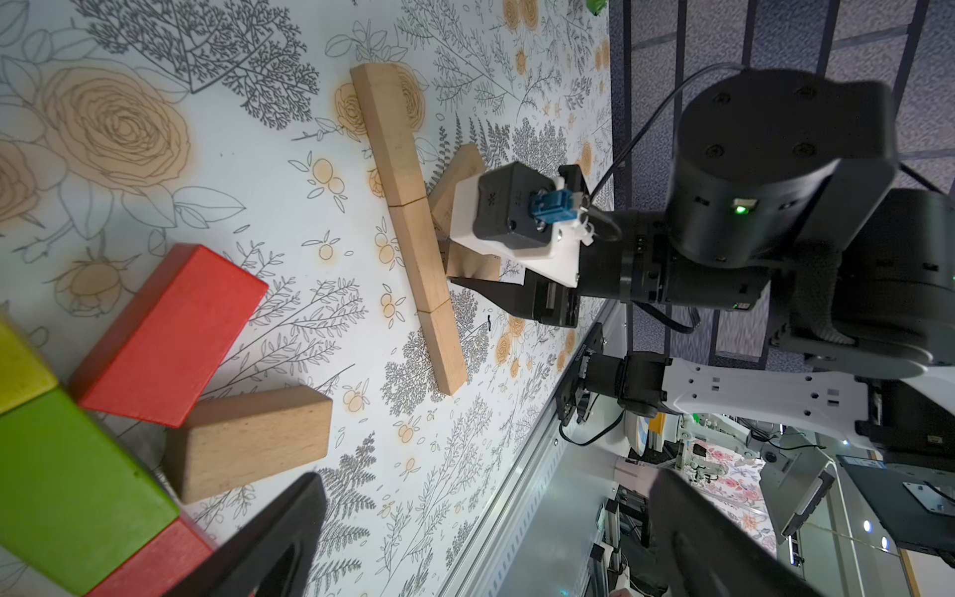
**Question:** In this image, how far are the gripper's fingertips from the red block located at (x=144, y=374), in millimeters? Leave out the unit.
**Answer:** 121

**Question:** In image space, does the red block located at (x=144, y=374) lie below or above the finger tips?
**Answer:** above

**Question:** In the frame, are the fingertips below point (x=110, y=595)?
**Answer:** no

